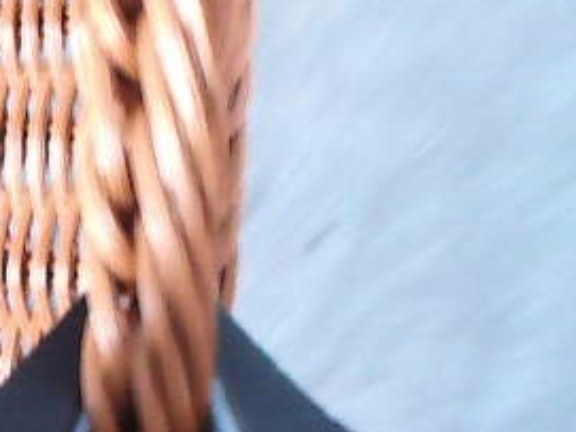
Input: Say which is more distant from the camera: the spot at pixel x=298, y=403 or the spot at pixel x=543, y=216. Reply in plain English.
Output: Comparing the spot at pixel x=543, y=216 and the spot at pixel x=298, y=403, the more distant object is the spot at pixel x=543, y=216.
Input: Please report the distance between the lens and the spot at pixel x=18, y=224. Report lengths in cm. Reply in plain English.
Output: The scene depth at the spot at pixel x=18, y=224 is 19.9 cm.
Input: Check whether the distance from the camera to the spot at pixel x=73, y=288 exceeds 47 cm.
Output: No
